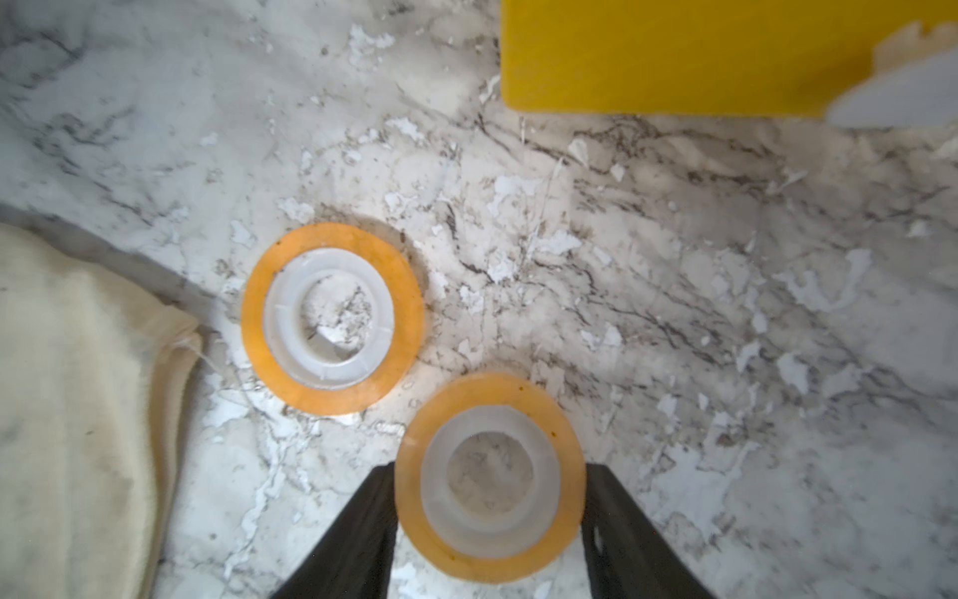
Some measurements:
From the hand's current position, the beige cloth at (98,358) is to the left.
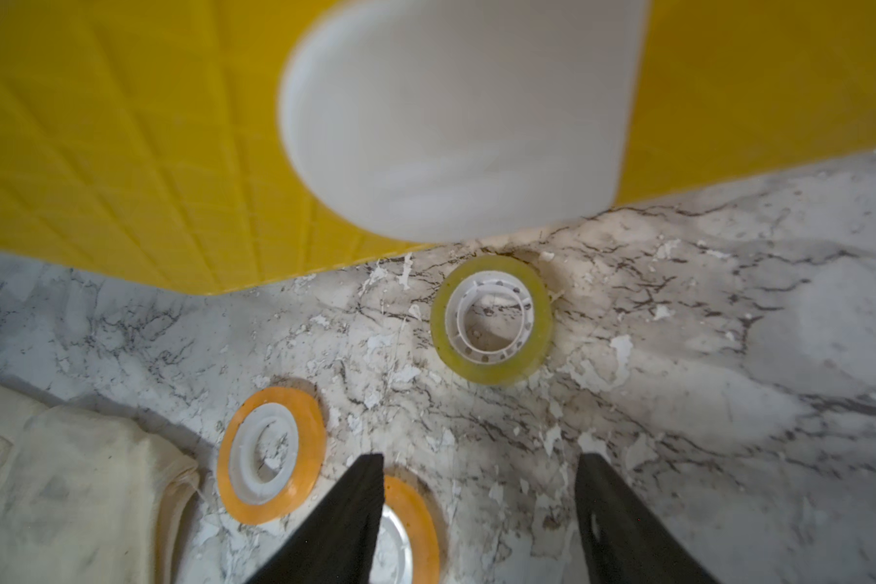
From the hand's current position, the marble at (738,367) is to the right.
